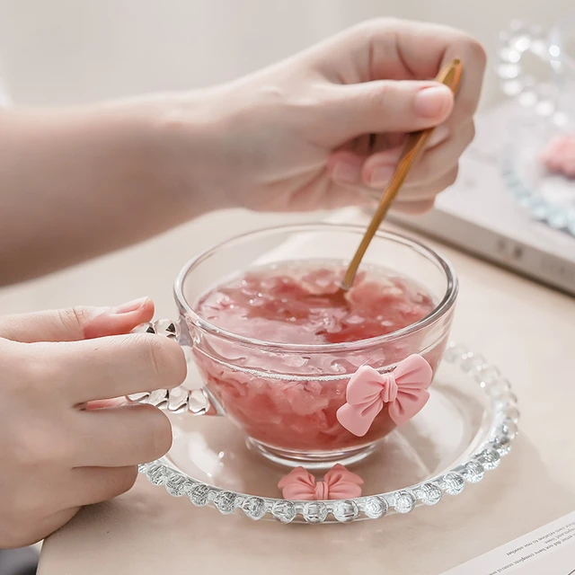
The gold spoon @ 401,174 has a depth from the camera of 486 millimeters.
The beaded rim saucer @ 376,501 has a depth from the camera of 402 millimeters.
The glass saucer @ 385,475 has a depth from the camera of 429 millimeters.
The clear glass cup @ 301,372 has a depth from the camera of 404 millimeters.
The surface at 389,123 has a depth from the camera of 510 millimeters.
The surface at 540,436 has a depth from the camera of 453 millimeters.
